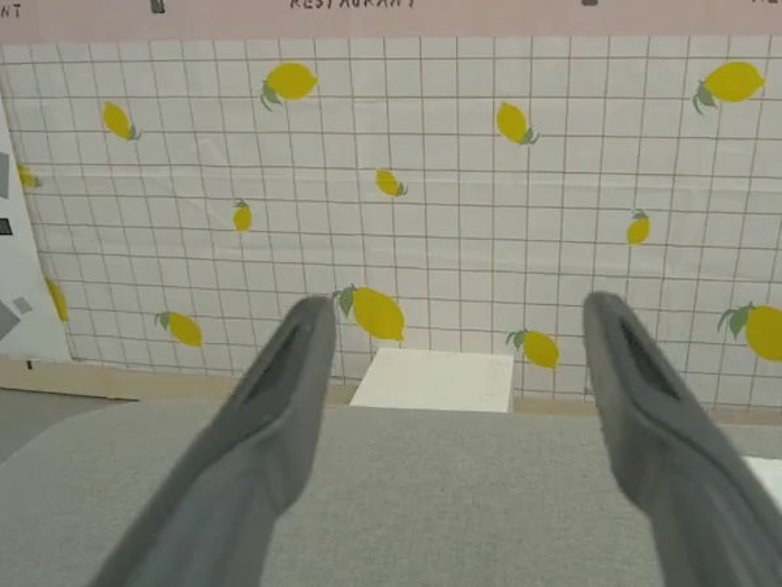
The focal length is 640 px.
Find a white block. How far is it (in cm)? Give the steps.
Location: (413, 378)
Opposite edges: (365, 376), (511, 383)
Span in the image = sqrt((511 - 365)^2 + (383 - 376)^2) = 146 px
Actual span ≈ 21.8 cm
Distance from the camera = focal length * actual span / span in the image = 640 * 21.8 / 146 = 95.6 cm
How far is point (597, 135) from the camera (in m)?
0.869
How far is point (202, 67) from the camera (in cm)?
91.8
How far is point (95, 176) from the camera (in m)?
1.013
